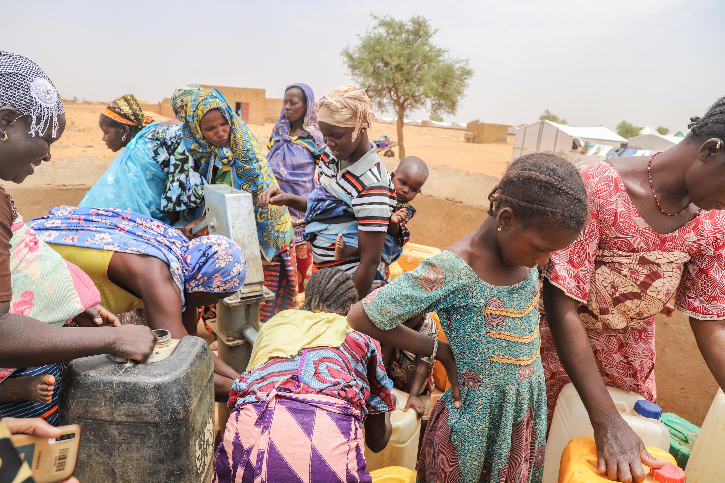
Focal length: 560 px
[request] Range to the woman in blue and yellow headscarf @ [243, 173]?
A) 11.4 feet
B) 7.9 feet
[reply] B
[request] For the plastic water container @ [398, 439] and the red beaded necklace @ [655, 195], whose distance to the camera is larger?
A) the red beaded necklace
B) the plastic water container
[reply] B
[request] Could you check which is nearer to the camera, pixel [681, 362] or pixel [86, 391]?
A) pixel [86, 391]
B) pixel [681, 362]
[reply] A
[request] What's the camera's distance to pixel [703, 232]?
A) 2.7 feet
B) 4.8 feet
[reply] B
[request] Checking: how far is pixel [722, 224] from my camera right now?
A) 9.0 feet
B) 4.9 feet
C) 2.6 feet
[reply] B
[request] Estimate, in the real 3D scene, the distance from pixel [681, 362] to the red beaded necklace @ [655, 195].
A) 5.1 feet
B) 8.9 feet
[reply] A
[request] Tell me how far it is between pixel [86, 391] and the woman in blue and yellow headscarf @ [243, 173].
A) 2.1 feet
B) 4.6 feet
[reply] B
